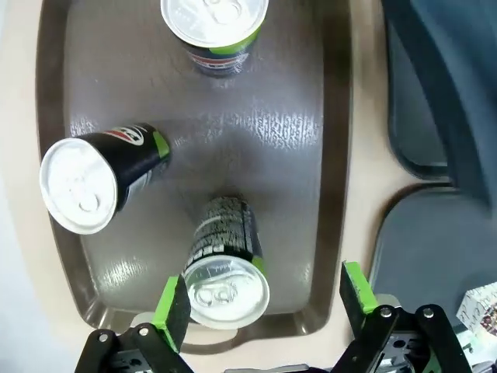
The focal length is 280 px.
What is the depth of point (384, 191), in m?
0.270
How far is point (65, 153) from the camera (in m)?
0.125
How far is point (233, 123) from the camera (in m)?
0.242
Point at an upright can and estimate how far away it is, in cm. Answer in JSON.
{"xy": [225, 280], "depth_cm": 14.6}
